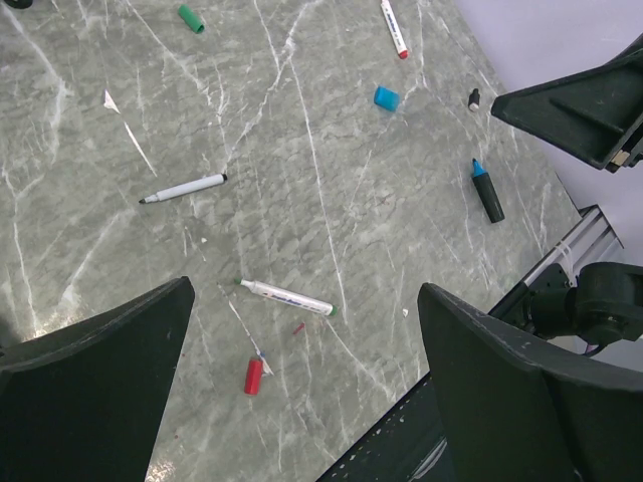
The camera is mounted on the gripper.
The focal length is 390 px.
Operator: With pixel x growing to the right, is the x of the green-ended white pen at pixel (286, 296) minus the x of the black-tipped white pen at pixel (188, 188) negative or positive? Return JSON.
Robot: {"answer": "positive"}
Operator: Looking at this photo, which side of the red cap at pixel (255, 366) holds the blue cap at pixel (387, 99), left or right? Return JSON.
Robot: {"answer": "right"}
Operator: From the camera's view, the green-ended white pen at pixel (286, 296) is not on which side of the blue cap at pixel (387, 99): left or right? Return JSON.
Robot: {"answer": "right"}
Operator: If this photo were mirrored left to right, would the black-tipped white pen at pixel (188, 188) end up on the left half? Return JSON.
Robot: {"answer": "no"}
